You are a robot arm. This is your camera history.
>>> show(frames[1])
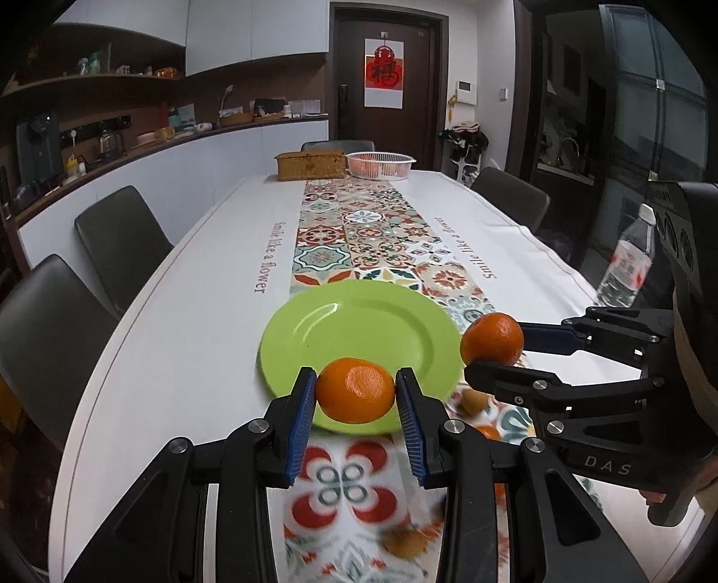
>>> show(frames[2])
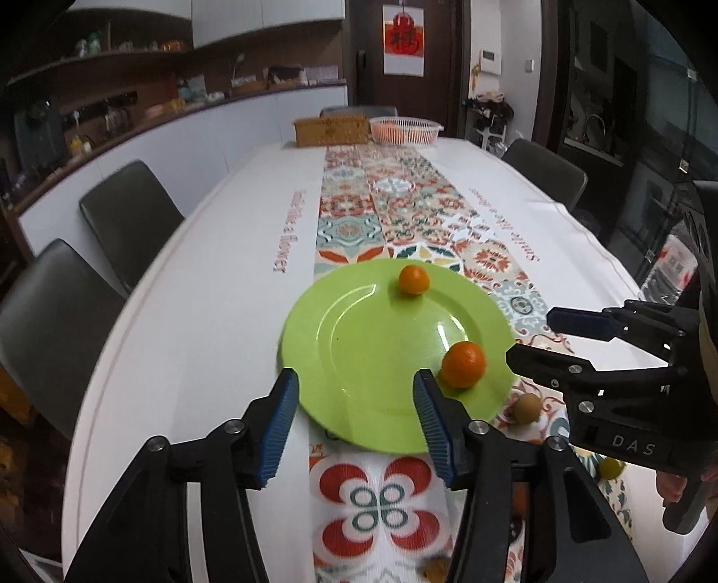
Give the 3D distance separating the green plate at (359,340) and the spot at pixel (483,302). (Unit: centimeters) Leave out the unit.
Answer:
13.7
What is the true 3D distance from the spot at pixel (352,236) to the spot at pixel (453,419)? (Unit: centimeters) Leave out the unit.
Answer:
34.9
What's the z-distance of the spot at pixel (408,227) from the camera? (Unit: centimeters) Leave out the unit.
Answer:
41.7
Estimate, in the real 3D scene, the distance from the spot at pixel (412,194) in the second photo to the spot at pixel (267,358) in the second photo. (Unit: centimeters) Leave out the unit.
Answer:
42.0
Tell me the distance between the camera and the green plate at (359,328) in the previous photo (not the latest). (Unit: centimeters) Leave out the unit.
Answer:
32.8
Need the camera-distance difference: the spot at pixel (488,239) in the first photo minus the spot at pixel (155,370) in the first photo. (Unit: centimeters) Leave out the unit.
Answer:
28.7
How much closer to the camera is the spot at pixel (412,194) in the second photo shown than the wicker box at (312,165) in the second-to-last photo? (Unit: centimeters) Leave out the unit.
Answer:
39.8
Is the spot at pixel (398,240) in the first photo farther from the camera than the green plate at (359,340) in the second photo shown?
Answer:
yep
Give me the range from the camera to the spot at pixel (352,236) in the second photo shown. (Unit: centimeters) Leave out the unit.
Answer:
40.1
